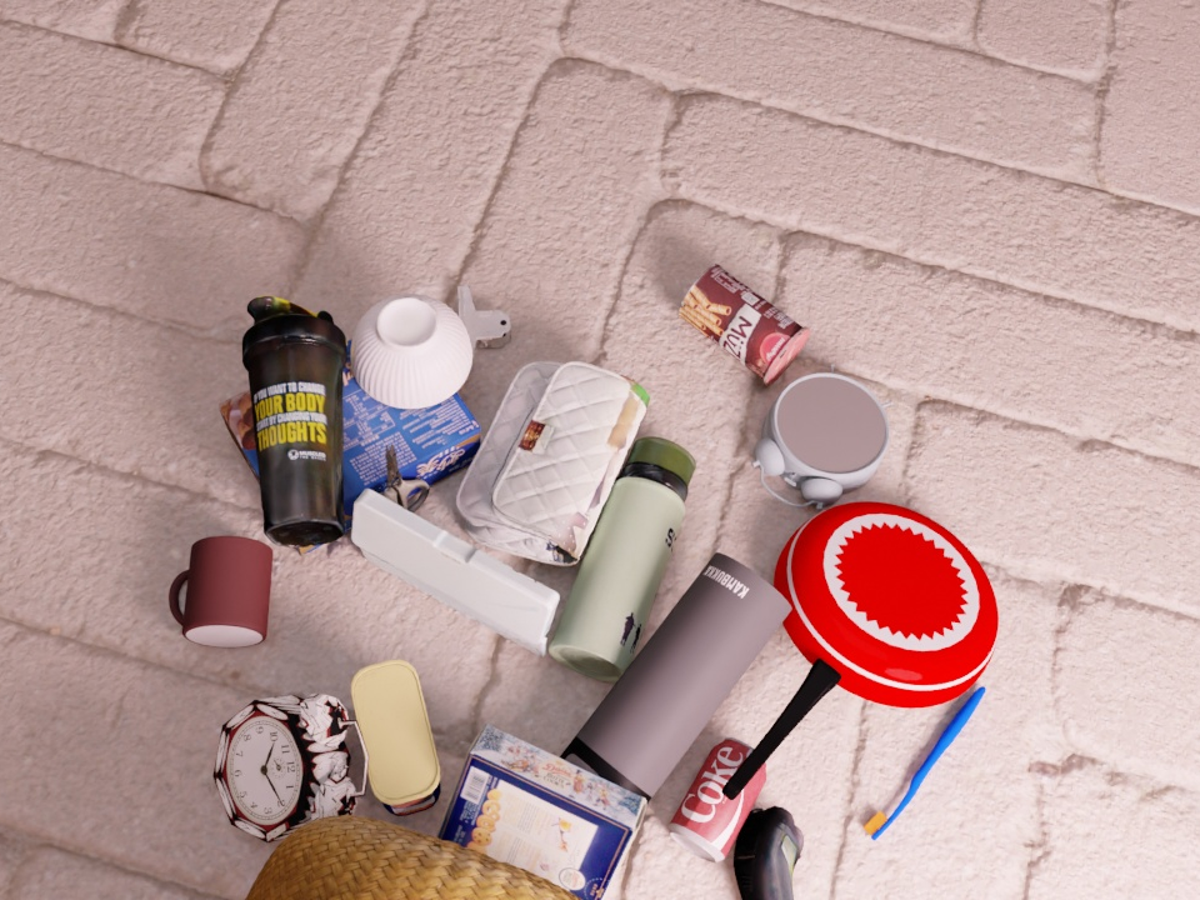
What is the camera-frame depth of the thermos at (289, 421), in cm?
103.2
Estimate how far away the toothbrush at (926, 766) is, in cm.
103.3
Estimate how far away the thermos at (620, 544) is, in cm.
107.5
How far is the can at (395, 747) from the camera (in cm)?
97.8
